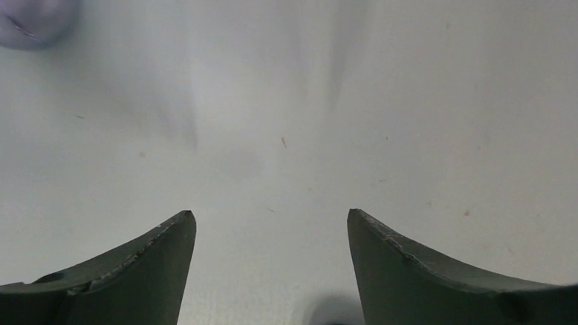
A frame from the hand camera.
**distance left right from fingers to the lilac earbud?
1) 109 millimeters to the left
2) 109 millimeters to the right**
1)

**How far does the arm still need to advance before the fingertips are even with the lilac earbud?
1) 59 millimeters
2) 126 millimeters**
1)

